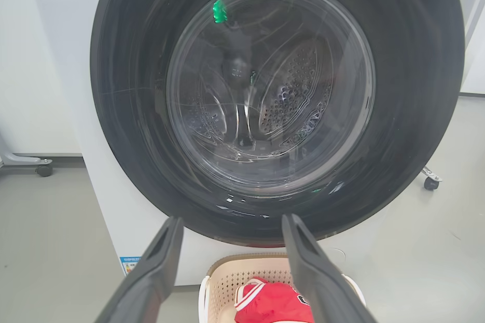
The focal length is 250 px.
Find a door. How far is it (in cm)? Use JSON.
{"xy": [231, 219], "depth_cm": 42.7}
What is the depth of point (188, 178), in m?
0.402
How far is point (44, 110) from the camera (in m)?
0.830
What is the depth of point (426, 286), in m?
0.630
